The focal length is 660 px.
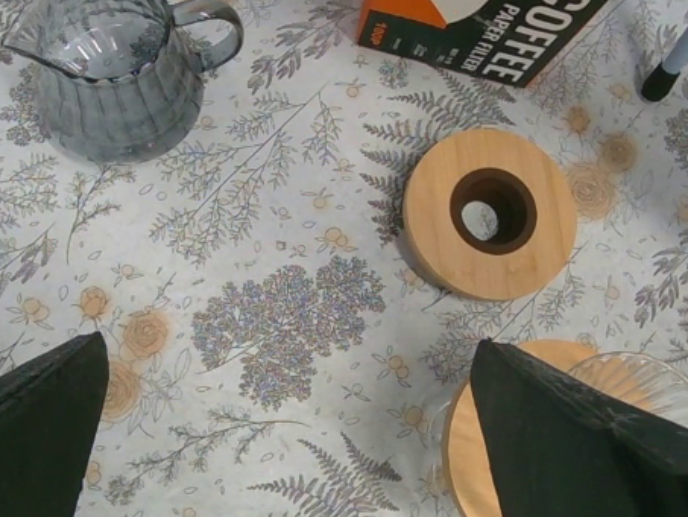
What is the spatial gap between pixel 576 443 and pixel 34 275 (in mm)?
388

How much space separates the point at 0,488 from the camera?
94 mm

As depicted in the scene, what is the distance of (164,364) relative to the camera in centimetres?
41.0

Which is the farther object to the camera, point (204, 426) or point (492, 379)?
point (204, 426)

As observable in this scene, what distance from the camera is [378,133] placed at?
0.476 m

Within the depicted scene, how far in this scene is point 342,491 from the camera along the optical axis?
1.358 ft

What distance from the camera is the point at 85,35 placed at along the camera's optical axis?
398 mm

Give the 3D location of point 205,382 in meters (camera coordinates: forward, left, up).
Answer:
(0.413, 0.089, -0.080)

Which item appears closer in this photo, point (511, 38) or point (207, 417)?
point (207, 417)

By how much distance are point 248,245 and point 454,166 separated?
0.493 ft

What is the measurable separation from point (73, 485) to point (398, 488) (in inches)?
12.84

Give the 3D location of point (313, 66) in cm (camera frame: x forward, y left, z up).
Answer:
(47.8, 2.3, 13.9)

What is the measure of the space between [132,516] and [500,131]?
1.150ft

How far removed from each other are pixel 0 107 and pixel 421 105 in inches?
11.60

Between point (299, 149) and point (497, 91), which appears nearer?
point (299, 149)

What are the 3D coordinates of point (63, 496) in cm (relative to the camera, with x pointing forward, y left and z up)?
(11.9, 5.4, -4.5)

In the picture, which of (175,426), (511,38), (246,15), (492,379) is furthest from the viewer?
(246,15)

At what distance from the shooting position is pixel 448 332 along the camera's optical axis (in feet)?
1.483

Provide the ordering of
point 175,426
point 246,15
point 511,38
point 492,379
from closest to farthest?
point 492,379
point 175,426
point 511,38
point 246,15

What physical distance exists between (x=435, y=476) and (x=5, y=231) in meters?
0.323

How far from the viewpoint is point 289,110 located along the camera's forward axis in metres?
0.466

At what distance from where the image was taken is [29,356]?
396mm

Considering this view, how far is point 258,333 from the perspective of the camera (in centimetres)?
42.6
